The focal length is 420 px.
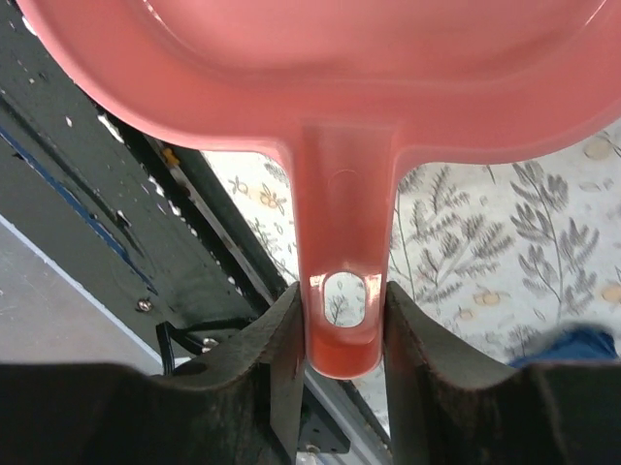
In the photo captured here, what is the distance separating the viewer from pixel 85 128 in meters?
0.214

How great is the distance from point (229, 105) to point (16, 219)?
22.3cm

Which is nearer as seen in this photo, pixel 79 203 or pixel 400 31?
pixel 400 31

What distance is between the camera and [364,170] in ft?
0.380

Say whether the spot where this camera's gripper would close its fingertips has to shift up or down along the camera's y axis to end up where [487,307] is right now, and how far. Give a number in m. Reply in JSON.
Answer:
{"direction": "down", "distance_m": 0.023}

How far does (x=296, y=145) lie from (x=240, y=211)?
0.121 m

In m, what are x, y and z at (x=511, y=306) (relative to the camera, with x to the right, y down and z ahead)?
(0.113, 0.042, 0.225)

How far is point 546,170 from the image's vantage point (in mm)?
167

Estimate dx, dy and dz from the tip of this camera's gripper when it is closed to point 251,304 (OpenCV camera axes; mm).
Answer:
(-51, 28, 132)

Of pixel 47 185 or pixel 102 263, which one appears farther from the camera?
pixel 102 263

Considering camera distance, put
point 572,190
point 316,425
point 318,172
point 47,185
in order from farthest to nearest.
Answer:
1. point 316,425
2. point 47,185
3. point 572,190
4. point 318,172

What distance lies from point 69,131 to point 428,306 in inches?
8.33

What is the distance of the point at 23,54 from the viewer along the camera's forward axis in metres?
0.194

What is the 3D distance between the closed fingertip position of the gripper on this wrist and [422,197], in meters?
0.069

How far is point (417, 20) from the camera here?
125 millimetres

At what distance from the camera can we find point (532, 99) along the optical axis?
104 millimetres

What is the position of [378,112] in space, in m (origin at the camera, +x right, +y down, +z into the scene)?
(0.019, -0.033, 0.114)

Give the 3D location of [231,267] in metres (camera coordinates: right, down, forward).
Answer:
(-0.048, 0.022, 0.263)

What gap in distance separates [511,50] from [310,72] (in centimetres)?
6.0

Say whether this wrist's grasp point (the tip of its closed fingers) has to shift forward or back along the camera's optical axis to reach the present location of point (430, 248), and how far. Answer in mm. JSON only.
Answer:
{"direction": "forward", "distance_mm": 63}

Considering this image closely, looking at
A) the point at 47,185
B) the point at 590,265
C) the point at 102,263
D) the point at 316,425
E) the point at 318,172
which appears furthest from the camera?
the point at 316,425

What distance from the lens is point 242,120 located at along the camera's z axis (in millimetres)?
114

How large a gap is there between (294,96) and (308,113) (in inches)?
0.42

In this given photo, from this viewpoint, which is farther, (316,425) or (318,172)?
(316,425)

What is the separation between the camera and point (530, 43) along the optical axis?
0.380 feet

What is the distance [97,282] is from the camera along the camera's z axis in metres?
0.300
